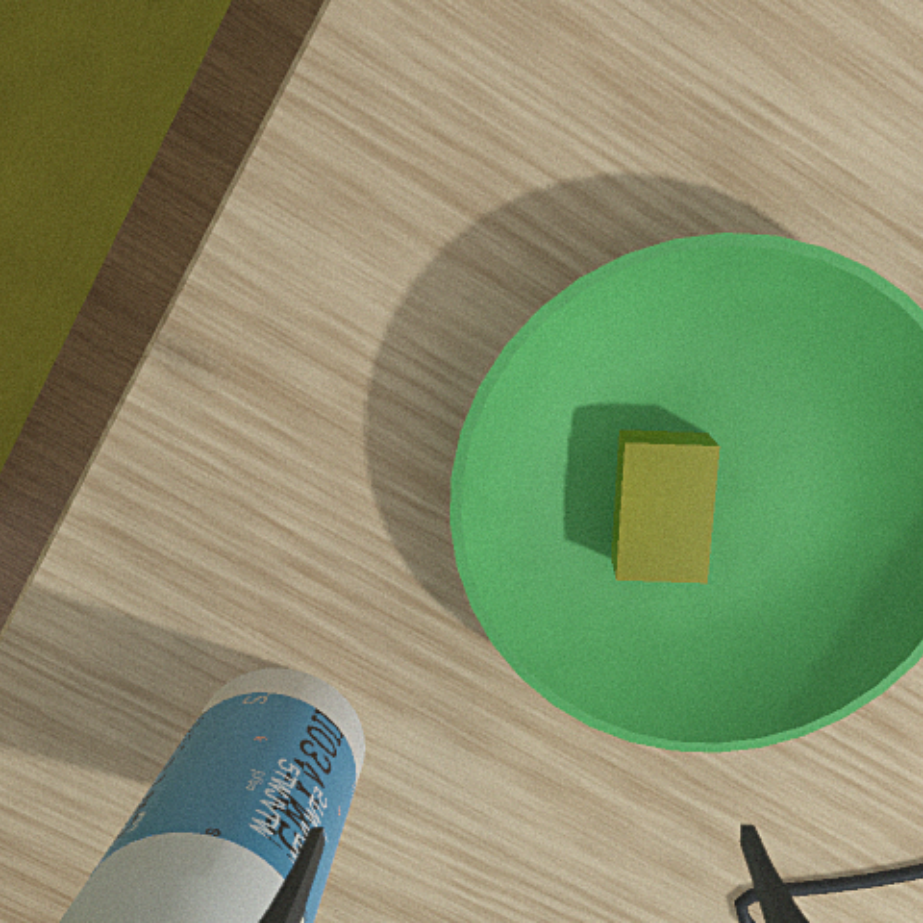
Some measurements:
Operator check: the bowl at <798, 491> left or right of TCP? right
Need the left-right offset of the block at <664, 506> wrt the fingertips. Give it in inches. 1.4 in to the right
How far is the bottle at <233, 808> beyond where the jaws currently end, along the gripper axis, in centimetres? 5.3 cm
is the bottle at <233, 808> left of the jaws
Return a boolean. true
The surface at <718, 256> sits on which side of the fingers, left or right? right
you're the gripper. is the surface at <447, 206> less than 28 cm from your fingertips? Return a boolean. true
